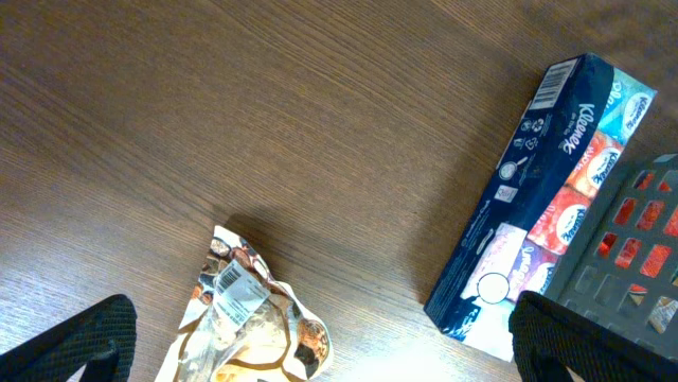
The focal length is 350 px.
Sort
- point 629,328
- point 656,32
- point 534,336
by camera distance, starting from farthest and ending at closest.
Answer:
point 656,32 > point 629,328 > point 534,336

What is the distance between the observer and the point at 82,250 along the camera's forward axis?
0.952ft

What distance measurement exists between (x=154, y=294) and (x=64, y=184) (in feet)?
0.39

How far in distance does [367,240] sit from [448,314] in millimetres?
97

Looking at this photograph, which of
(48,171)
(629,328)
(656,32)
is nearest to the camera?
(629,328)

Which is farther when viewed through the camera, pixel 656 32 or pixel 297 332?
pixel 656 32

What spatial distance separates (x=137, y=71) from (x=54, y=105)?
70 millimetres

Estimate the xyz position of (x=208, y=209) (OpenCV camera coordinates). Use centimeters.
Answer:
(-11.6, 1.5, 30.2)

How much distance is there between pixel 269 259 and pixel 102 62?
8.40 inches

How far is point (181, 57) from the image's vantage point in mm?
283

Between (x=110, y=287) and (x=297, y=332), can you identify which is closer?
(x=297, y=332)

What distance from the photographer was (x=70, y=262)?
29.0 centimetres

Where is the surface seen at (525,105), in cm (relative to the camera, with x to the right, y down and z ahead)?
(18.2, -8.4, 33.4)

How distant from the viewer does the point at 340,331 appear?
33.6 centimetres

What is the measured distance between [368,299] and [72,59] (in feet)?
1.07

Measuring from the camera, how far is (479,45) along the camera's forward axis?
319 millimetres

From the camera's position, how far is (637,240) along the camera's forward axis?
0.29m

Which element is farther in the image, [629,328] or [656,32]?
[656,32]

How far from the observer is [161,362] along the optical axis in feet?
1.03

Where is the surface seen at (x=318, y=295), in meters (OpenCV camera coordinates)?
(-0.021, 0.098, 0.328)

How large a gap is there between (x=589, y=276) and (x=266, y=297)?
0.948 feet

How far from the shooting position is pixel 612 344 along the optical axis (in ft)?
0.20

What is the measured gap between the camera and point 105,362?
80mm
